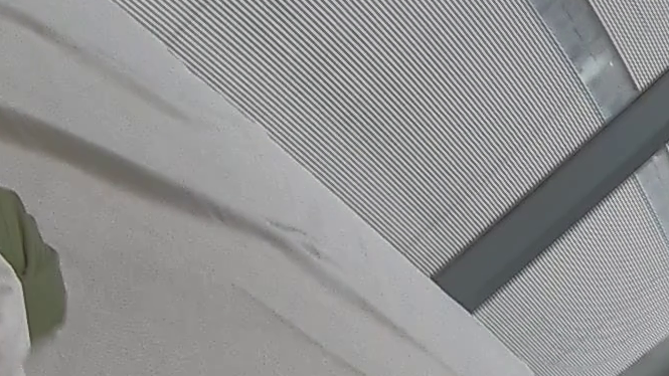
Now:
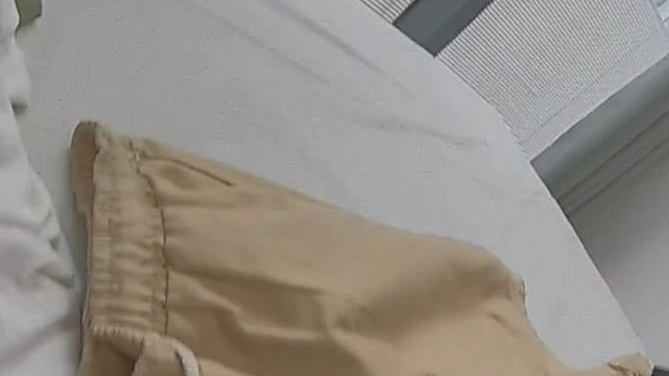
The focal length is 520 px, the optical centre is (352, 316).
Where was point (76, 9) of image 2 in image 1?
[108, 310]
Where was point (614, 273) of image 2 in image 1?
out of view
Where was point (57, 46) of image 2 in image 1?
[76, 371]
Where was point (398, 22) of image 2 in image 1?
[438, 278]
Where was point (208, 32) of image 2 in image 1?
[255, 334]
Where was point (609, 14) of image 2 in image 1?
[638, 276]
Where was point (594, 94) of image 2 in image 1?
[621, 353]
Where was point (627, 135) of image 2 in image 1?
out of view
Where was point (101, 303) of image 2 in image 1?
out of view
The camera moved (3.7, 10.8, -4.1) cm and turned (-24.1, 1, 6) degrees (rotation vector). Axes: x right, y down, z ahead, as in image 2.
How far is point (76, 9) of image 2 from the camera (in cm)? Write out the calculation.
In image 1: (108, 310)
Lens distortion: too large to triangulate
Depth by eye ≈ 30.9 cm
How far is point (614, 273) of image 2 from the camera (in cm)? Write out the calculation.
In image 1: out of view, so can't triangulate
Depth by eye ≈ 195.0 cm
